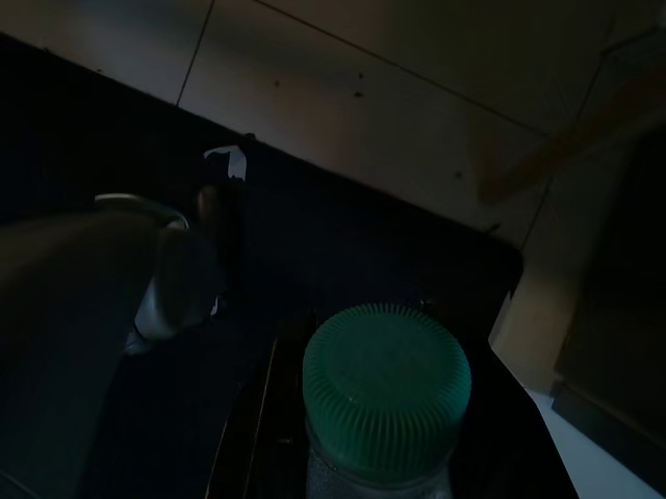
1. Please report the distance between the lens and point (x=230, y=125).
It's roughly 60 centimetres from the lens.
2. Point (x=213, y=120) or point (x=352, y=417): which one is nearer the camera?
Should be point (x=352, y=417).
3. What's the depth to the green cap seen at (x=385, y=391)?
Roughly 6 centimetres from the viewpoint.
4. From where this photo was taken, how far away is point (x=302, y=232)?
Maybe 62 centimetres.
